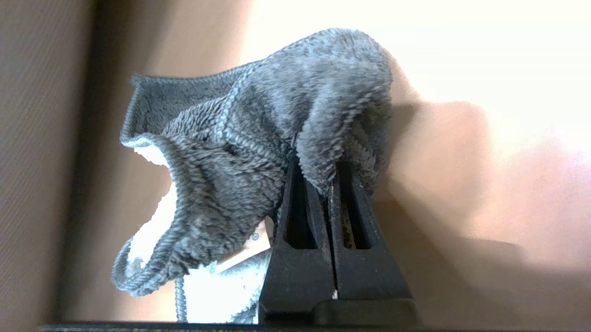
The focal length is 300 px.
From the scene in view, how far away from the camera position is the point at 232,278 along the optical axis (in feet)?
0.365

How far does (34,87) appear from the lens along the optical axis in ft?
0.560

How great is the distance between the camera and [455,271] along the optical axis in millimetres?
100

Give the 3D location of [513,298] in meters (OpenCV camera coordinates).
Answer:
(0.067, 0.040, 0.091)

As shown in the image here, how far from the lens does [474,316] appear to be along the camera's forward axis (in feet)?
0.315

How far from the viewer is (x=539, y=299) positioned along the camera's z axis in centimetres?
8.7

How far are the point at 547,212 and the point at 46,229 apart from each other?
0.277m

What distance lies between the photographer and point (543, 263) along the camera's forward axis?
8.7 centimetres

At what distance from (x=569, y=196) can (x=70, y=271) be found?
0.299 m

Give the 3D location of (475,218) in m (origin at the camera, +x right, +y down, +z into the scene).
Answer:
(0.061, 0.017, 0.101)

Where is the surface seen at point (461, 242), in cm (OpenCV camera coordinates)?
(5.6, 2.5, 10.1)

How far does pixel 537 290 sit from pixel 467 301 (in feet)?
0.064

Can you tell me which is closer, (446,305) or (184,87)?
(446,305)

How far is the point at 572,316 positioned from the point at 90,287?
0.892ft

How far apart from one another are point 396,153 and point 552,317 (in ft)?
0.220

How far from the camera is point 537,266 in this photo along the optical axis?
88mm

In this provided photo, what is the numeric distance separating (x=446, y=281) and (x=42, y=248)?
10.10 inches

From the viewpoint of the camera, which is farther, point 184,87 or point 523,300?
point 184,87

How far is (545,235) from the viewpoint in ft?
0.291

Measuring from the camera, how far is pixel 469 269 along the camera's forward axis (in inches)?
3.84

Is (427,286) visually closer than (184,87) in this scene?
Yes
